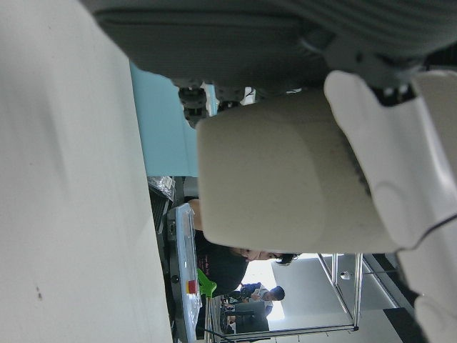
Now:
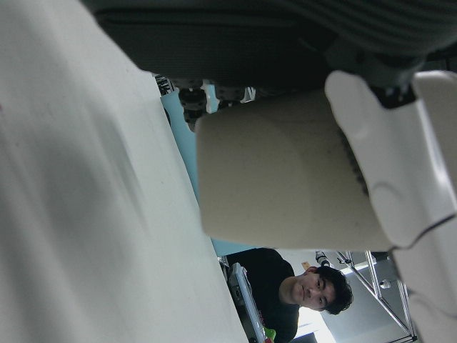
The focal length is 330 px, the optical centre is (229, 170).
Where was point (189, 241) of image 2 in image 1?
[81, 120]
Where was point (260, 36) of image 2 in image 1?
on the gripper
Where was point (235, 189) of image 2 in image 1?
moved
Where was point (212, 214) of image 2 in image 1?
moved
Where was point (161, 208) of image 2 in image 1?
[22, 43]
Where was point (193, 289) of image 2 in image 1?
[49, 162]
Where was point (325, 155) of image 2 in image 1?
moved
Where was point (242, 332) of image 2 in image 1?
[152, 259]
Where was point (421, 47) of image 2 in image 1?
on the gripper
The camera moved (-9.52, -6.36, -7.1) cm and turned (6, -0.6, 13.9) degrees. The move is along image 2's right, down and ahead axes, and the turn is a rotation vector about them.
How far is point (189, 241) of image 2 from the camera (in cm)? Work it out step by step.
Same point in image 1: (81, 120)
Lens distortion: small
With the camera's turn undone = (81, 120) rotated by (-6, 0.6, -13.9) degrees = (82, 191)
Disparity in x = 82 - 189 = -107 px
Pixels from centre = 82 - 229 = -147 px
Depth = (focal length * move right - pixels from centre * move ahead) / disparity = (330 * (-9.52) - (-147) * (-7.1)) / (-107) = (-3141.6 - 1043.7) / (-107) = -4185.3 / (-107) = 39.1 cm
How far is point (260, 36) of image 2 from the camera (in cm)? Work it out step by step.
Same point in image 1: it moves with the camera, so can't triangulate
Estimated depth ~ 8.0 cm
